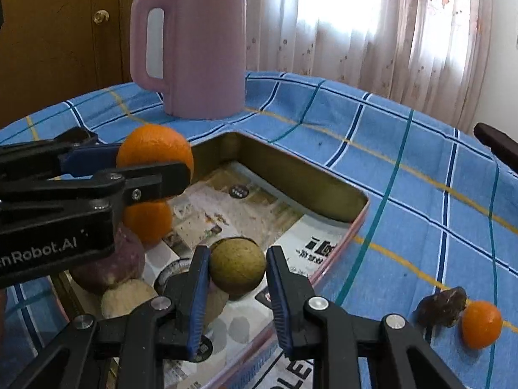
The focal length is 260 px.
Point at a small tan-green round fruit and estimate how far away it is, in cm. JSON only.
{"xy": [236, 262], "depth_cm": 10.3}
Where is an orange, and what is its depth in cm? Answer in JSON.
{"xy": [149, 220], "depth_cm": 17.6}
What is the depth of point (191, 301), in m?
0.080
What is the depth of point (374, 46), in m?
1.050
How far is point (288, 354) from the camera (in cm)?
6.6
